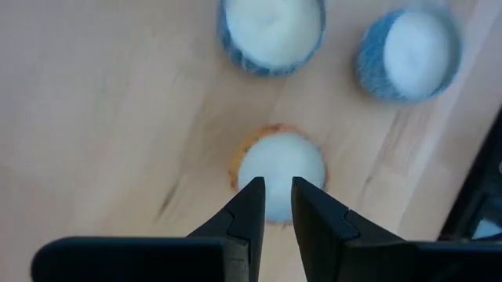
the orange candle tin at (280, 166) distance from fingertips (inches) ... 1.4
